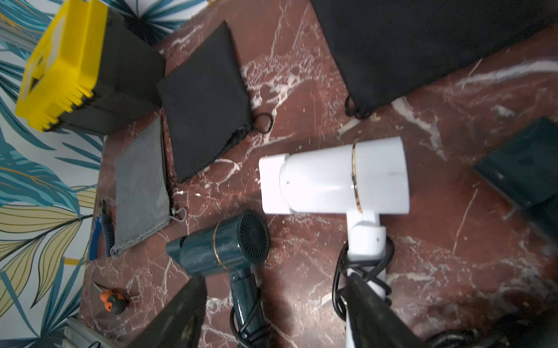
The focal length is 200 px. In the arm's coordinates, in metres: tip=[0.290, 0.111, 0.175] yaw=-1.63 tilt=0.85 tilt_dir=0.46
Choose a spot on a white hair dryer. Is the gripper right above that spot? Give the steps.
White hair dryer: pixel (332, 177)
Where the gripper would land: (338, 251)
Gap right in the picture ≈ 0.009 m (as if seen from straight overhead; perspective puts the point's pixel left of the landing spot)
Gap up in the picture ≈ 0.066 m
Picture right, in the arm's axes = (cos(yaw), sin(yaw)) = (cos(-1.63), sin(-1.63)) = (-0.059, -0.998)
Picture up, in the arm's axes = (-sin(yaw), cos(yaw)) = (0.998, -0.059)
Move = gap right × picture right + gap up × picture up = 0.009 × (-0.059, -0.998) + 0.066 × (0.998, -0.059) = (0.065, -0.013) m
New position = tip + move = (0.290, 0.111) + (0.065, -0.013) = (0.355, 0.098) m
Distance to move = √(0.065² + (-0.013)²) = 0.066 m
Lined up (within 0.02 m)? 0.066 ≥ 0.02, so no
